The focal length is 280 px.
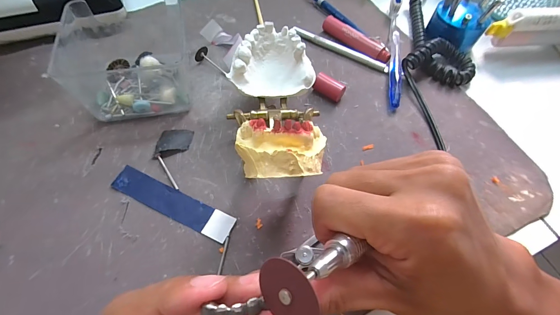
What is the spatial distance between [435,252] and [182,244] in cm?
16.6

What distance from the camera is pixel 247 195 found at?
0.23 m

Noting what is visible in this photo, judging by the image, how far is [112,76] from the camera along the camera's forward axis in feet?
0.85

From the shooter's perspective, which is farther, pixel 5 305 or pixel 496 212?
pixel 496 212

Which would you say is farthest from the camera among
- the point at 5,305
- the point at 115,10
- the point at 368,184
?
the point at 115,10

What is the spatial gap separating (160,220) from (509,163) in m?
0.31

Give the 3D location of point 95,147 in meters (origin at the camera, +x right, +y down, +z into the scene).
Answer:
(-0.159, -0.009, 0.244)

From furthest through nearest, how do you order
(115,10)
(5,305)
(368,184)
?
(115,10), (5,305), (368,184)

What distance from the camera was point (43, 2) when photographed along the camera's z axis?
0.28 metres

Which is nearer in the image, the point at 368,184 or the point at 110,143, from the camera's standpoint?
the point at 368,184

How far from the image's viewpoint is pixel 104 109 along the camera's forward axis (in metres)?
0.25

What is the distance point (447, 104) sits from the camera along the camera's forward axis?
0.969 ft

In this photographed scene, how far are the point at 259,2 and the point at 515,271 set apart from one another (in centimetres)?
36.8

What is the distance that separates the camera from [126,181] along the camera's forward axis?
9.04 inches

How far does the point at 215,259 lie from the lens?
203 mm

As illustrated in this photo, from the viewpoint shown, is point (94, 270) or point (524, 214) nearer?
point (94, 270)

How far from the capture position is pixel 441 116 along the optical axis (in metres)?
0.29

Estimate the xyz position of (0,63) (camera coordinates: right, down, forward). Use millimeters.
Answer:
(-284, -95, 290)

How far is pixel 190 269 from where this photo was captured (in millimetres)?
200

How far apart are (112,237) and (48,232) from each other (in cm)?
4.7

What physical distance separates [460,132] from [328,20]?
0.619 ft

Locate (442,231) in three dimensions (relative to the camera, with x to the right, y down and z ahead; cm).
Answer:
(6.2, 2.8, 10.8)
